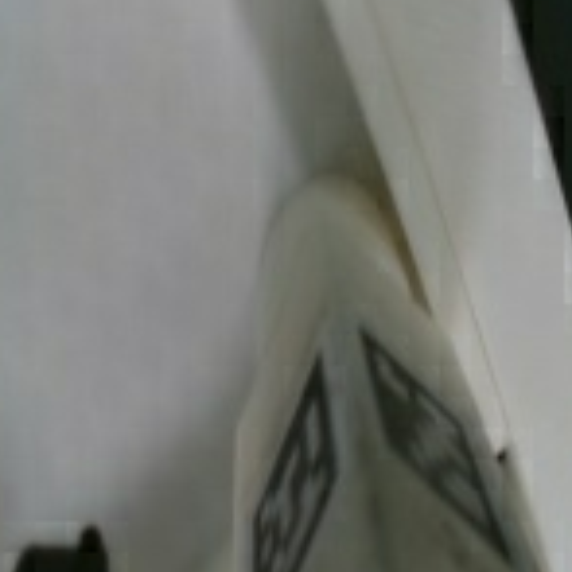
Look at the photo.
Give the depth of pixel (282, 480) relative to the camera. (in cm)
9.4cm
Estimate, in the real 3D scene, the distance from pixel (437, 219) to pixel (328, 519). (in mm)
50mm
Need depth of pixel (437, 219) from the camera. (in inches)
4.5in
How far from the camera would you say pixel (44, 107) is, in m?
0.132m
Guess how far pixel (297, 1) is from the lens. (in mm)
129mm
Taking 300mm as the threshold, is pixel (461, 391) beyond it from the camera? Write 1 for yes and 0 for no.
0
